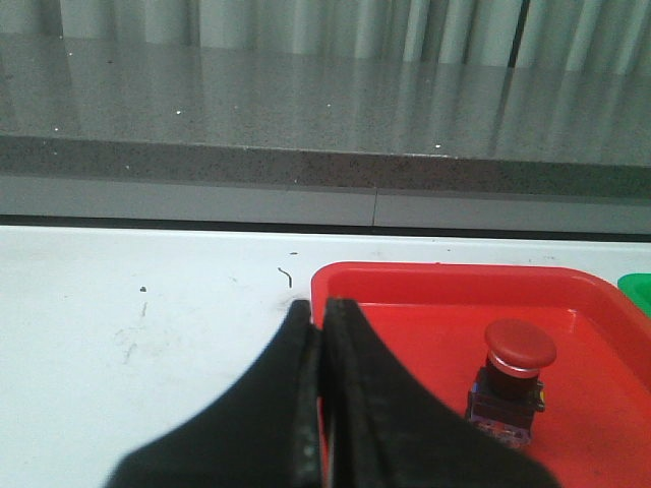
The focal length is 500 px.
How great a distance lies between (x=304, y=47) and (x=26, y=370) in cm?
90.4

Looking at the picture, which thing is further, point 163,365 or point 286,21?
point 286,21

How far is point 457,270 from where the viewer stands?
437 millimetres

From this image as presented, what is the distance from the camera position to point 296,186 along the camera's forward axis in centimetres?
52.2

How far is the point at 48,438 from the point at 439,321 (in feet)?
0.947

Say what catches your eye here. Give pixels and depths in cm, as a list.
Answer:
- white table (133, 324): 39.0 cm

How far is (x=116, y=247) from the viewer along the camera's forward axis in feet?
1.621

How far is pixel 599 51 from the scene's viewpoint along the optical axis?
1.167 meters

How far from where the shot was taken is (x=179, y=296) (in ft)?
1.406

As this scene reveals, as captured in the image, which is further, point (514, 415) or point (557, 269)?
point (557, 269)

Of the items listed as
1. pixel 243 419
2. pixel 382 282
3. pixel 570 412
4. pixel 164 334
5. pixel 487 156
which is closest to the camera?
pixel 243 419

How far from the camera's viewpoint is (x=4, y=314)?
1.284 feet

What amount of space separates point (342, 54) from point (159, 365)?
3.023 ft

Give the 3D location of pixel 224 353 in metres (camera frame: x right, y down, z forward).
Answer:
(-0.075, 0.097, 0.367)

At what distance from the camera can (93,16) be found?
1.011m

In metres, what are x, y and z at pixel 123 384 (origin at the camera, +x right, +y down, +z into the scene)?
(-0.135, 0.109, 0.335)

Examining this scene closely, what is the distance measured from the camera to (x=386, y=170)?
20.42 inches

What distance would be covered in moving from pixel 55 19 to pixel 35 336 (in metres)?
0.890
